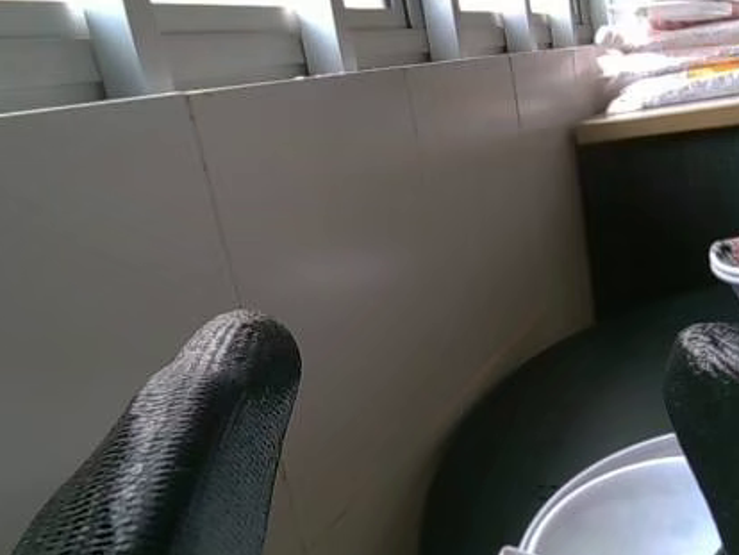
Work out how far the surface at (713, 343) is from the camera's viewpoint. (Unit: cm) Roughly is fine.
9 cm.

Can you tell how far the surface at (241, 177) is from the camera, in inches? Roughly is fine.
14 in.

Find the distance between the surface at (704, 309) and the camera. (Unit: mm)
650 mm.

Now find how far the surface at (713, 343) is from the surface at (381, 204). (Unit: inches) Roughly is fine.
15 in.

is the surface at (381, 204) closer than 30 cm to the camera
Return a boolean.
False

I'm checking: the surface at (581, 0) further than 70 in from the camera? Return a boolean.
False

